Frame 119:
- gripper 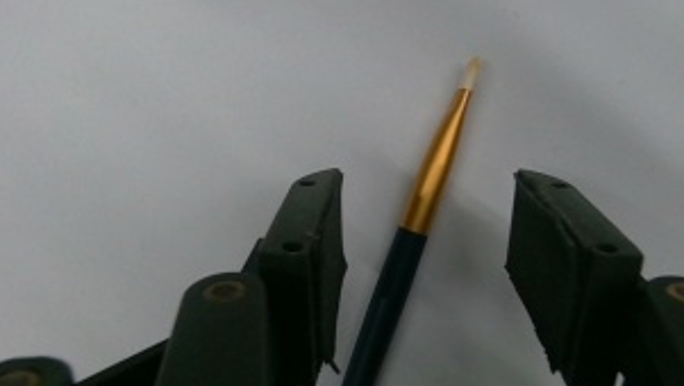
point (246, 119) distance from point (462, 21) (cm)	6
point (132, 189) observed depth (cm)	13
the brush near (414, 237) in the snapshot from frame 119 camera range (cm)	12
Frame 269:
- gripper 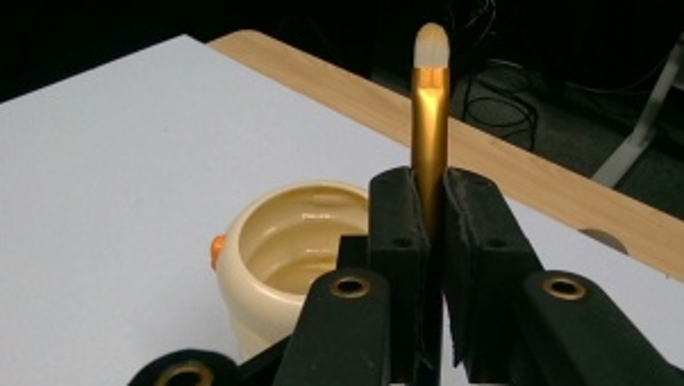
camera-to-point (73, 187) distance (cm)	44
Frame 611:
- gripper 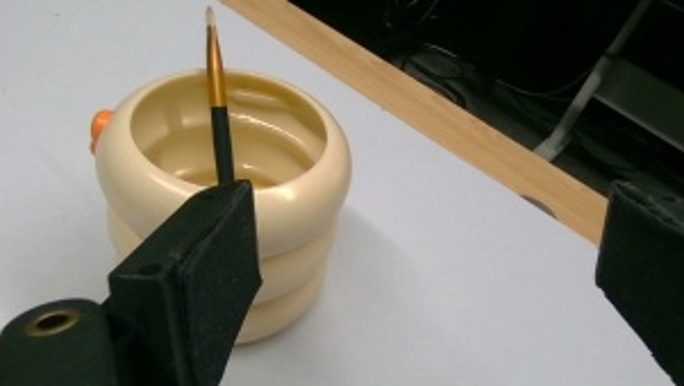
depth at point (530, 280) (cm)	31
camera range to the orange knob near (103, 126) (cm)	20
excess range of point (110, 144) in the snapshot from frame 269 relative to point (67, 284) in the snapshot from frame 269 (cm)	12
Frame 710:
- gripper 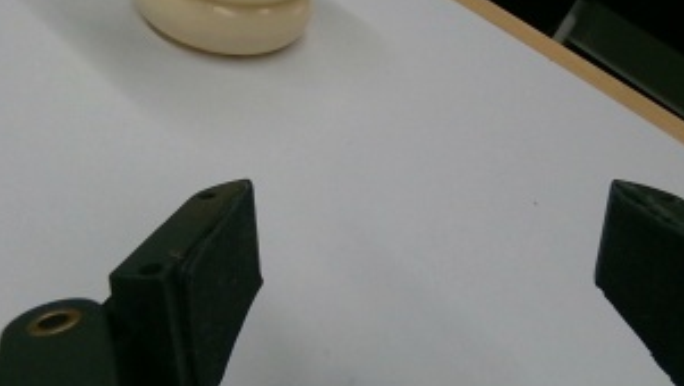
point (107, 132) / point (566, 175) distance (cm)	25
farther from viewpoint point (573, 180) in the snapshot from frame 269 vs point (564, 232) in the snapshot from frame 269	point (573, 180) in the snapshot from frame 269
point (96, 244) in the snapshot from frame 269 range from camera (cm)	39
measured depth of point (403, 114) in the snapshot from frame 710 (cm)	29
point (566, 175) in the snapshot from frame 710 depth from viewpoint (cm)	29
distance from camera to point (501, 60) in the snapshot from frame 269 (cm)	202
